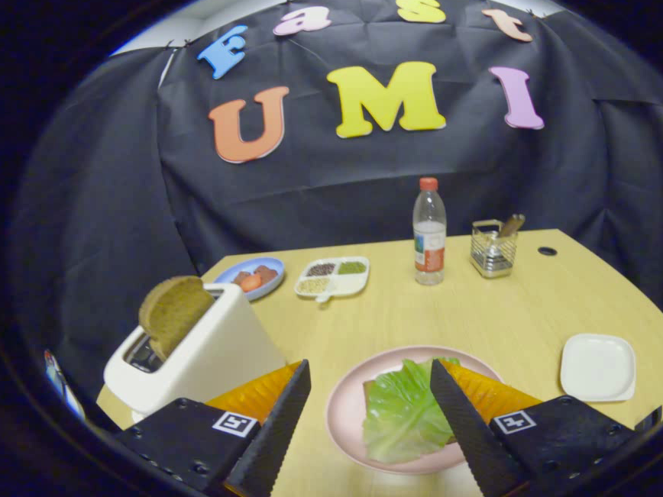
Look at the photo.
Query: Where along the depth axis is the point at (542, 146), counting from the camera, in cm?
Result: ~54.9 cm.
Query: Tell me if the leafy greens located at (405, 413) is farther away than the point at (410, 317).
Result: No.
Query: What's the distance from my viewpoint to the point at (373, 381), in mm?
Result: ~258 mm.
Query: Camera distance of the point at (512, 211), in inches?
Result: ~27.3 in.
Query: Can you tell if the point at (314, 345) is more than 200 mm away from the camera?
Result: Yes.
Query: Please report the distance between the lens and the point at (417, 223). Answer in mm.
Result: ~440 mm.
